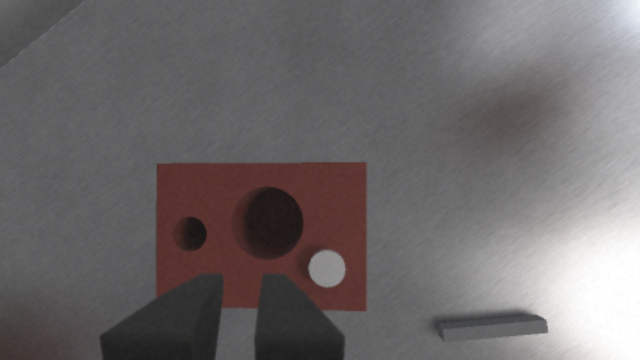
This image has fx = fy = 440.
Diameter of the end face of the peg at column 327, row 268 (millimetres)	21 mm
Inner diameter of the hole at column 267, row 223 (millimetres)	44 mm
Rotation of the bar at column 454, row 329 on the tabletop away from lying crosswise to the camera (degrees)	7 degrees
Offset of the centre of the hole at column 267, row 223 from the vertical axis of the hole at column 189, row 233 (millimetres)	48 mm
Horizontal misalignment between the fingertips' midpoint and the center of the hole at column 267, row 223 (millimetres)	12 mm
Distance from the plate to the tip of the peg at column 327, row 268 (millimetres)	8 mm
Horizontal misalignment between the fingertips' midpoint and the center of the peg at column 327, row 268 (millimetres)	32 mm
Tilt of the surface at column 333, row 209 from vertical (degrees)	90 degrees
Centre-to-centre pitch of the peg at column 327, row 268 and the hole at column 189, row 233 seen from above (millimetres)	85 mm
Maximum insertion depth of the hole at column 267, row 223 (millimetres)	59 mm
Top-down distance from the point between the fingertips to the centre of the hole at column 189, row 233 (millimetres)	55 mm
